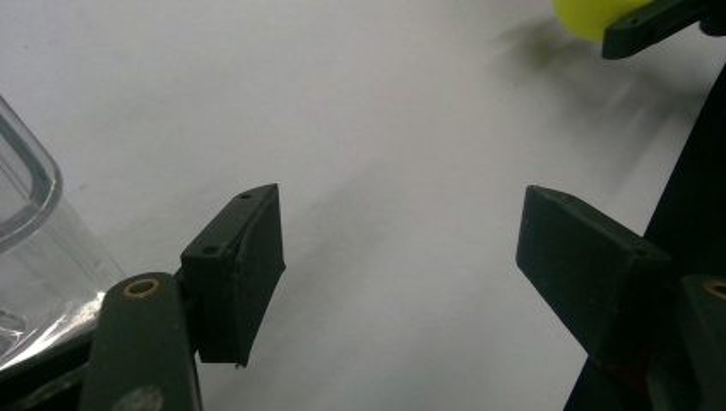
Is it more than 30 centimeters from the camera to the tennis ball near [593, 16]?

no

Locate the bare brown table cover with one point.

This photo doesn't show any bare brown table cover.

